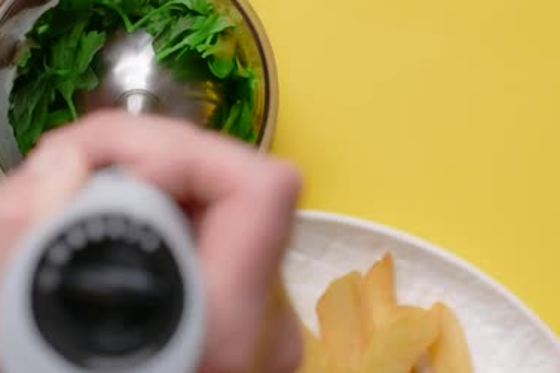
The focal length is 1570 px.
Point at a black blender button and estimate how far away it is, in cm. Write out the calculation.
Position in the image: (107, 293)
Opposite edges: (69, 360), (146, 226)
Size in the image = sqrt((146 - 69)^2 + (360 - 226)^2) = 155 px
Physical size: about 3.7 cm
Distance = focal length * physical size / size in the image = 1570 * 3.7 / 155 = 37.5 cm
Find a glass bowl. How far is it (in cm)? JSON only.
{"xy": [119, 51], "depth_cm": 58.1}
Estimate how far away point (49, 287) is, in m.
0.377
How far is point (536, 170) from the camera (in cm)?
61.4
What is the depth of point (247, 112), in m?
0.576
